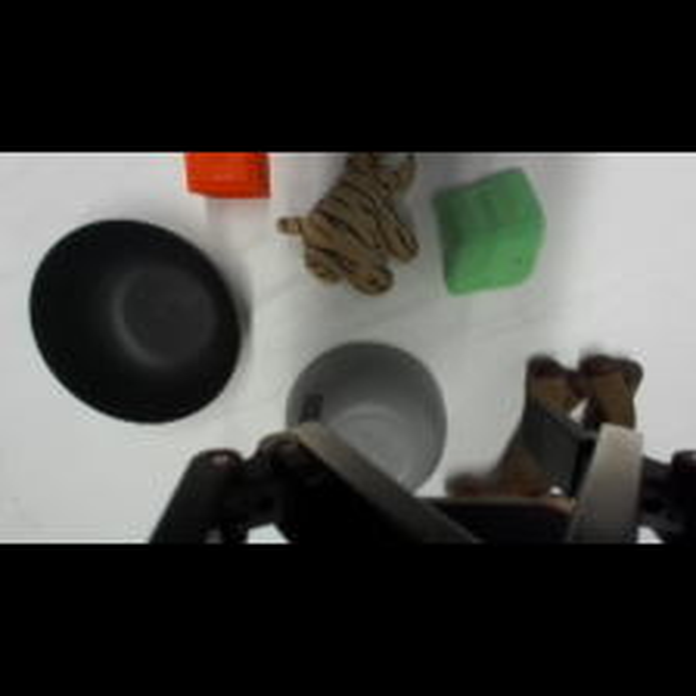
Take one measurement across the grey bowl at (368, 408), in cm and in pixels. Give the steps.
Actual size ~ 15.6 cm
Opposite edges: (306, 369), (444, 440)
Size in the image = sqrt((444 - 306)**2 + (440 - 369)**2) = 155 px
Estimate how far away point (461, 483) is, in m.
0.43
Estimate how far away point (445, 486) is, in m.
0.43
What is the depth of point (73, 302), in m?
0.35
